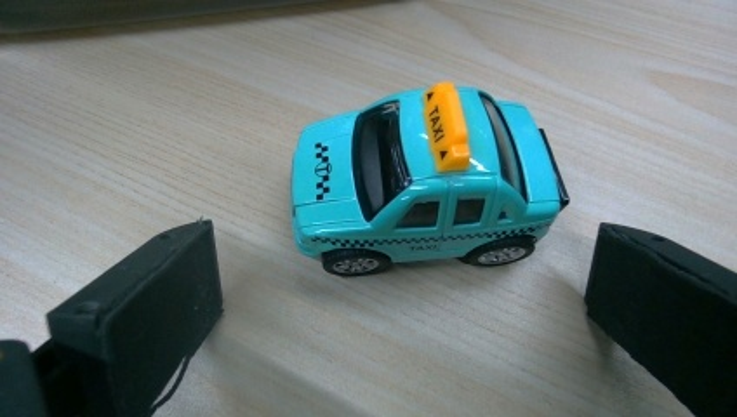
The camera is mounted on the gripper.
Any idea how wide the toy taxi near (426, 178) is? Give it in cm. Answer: about 4.0 cm
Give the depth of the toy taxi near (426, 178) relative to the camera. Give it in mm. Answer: about 77 mm
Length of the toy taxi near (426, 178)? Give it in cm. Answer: about 6.1 cm
